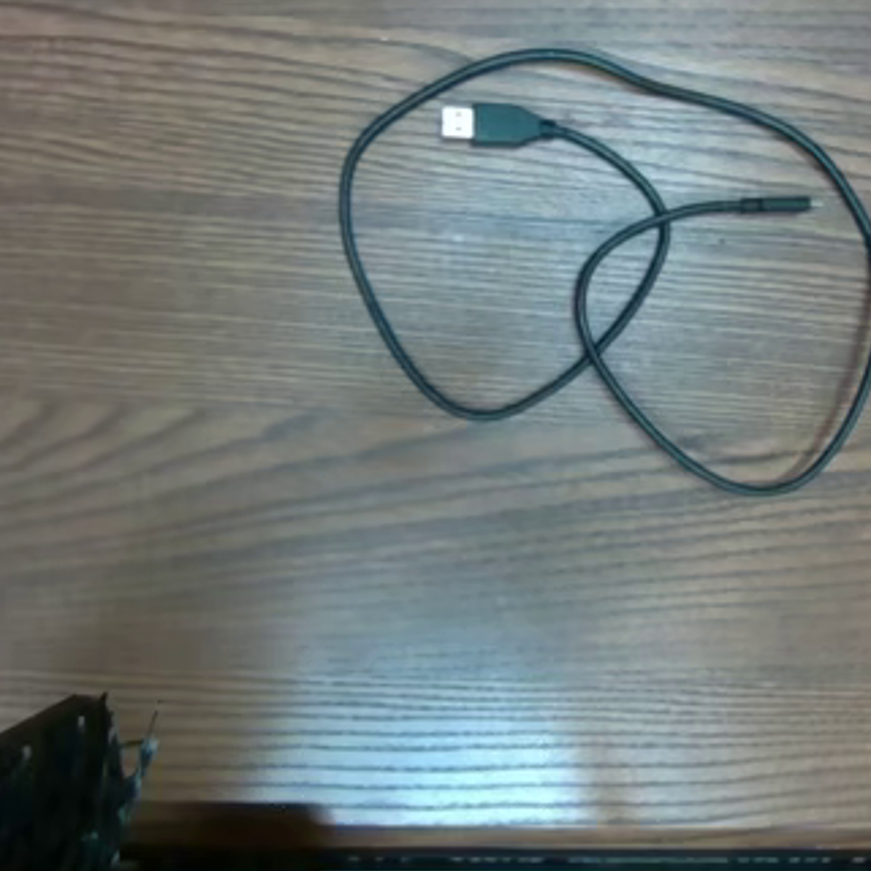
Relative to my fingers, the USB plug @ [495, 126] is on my left.
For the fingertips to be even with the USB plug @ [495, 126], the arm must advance 316 millimetres.
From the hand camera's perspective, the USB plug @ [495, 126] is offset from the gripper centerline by 29 millimetres up.
